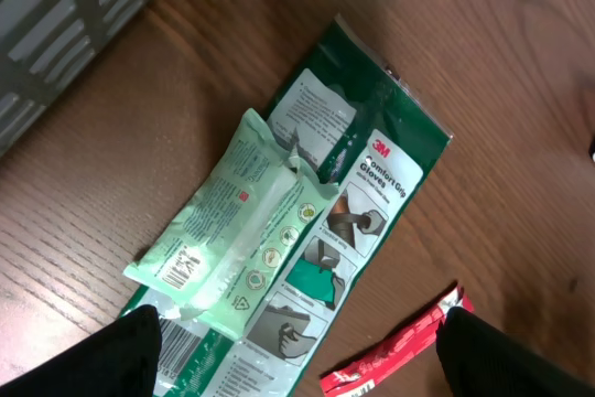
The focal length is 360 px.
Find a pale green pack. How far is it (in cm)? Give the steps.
Position in the image: (213, 259)
Endpoints: (193, 197), (280, 264)
Apparent span = √((280 - 193)² + (264 - 197)²) = 110 px
Actual span ≈ 7.0 cm
Depth = focal length × actual span / apparent span = 360 × 7.0 / 110 = 22.9 cm
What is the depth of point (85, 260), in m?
0.224
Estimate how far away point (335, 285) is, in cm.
26.6
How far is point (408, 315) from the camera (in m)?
0.310
